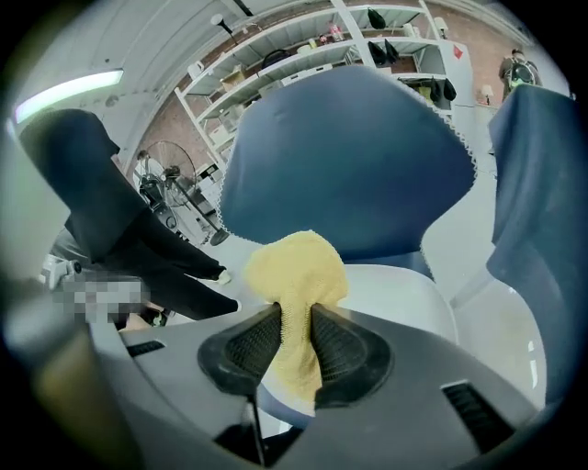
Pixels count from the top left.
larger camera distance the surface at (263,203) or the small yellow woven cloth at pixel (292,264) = The surface at (263,203)
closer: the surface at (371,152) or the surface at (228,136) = The surface at (371,152)
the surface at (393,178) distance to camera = 175 mm
